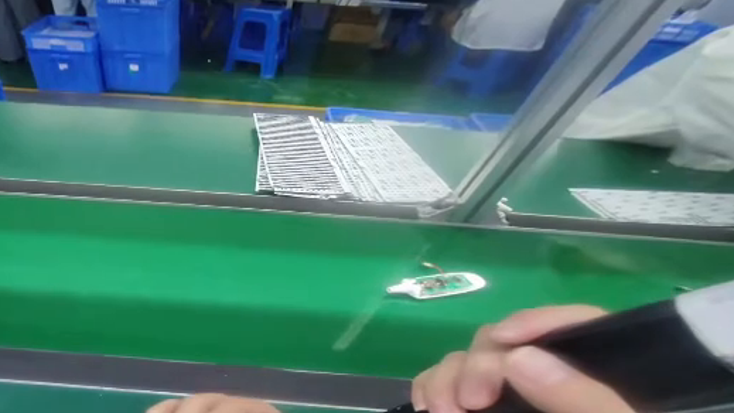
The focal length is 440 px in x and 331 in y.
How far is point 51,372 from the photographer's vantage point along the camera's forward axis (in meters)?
0.274

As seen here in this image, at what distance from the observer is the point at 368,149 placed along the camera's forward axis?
2.782 feet

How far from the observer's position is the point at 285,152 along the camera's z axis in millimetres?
742

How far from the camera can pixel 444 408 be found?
7.63 inches

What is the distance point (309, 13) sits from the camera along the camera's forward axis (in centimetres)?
412.8

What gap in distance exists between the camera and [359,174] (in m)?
0.744

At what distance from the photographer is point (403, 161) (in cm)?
82.9

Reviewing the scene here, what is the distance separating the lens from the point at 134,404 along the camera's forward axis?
11.15 inches

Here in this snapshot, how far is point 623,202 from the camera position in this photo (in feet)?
2.855
